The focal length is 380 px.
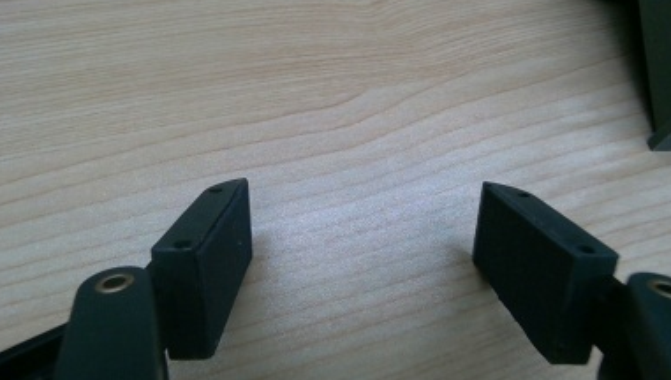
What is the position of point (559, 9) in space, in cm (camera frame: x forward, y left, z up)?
(16.3, -9.6, 7.7)

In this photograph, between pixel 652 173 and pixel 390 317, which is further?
pixel 652 173

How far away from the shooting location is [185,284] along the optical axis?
0.067 meters

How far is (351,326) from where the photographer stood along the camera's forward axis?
0.099 meters

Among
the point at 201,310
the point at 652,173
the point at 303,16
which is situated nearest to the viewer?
the point at 201,310

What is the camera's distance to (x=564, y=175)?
123mm

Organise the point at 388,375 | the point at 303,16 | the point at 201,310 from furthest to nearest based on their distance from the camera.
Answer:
the point at 303,16 → the point at 388,375 → the point at 201,310

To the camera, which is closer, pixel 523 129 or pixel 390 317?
pixel 390 317

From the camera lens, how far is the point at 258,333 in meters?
0.097

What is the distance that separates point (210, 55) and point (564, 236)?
0.433ft

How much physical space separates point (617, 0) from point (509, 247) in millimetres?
157

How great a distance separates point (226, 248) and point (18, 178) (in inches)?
3.41

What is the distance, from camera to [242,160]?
0.122 m

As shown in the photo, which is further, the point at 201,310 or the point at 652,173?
the point at 652,173

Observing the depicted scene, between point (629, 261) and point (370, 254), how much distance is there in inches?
2.91

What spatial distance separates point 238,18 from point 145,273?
124mm

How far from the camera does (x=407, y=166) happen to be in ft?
0.403

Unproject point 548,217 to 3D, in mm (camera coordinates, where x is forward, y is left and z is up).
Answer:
(71, -39, -5)

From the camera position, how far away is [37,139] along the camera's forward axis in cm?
12.3

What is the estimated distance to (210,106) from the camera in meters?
0.132

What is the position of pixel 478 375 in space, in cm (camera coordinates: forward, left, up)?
(9.4, -3.5, -4.5)

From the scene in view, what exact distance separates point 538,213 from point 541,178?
0.187ft

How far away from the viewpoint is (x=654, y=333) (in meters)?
0.049
